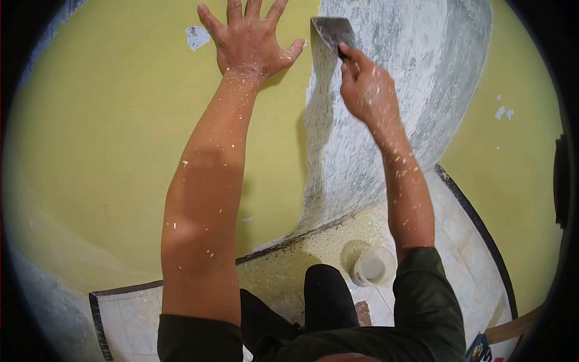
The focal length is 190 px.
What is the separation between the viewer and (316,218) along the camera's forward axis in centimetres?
85.0

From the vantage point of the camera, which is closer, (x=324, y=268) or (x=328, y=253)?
(x=324, y=268)

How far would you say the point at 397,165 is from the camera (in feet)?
0.71

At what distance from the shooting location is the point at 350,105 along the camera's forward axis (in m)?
0.22

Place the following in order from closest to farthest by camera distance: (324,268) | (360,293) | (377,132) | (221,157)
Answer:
(221,157)
(377,132)
(324,268)
(360,293)

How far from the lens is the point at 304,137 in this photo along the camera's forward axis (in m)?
0.43

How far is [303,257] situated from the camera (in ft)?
3.10

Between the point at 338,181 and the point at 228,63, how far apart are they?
1.829ft

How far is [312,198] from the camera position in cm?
67.8

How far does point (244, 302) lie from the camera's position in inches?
31.73

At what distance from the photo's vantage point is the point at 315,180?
59.7 cm

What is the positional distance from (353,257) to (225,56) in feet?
3.44

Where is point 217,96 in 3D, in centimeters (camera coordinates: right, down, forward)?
(-8.5, -10.7, 20.3)

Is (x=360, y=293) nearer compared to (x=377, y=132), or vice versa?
(x=377, y=132)

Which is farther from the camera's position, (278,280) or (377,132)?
(278,280)

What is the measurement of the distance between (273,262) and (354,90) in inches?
36.11

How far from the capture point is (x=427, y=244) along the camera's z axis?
223 mm

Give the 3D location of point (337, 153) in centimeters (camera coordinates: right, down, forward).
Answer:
(15.6, -8.5, 53.9)

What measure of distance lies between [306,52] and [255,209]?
470mm

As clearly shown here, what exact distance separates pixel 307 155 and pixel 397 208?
29.2 cm

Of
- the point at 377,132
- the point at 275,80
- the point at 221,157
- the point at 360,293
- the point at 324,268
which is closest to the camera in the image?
the point at 221,157

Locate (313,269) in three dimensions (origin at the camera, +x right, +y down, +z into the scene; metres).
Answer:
(0.114, 0.357, 0.691)

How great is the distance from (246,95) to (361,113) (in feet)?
0.49
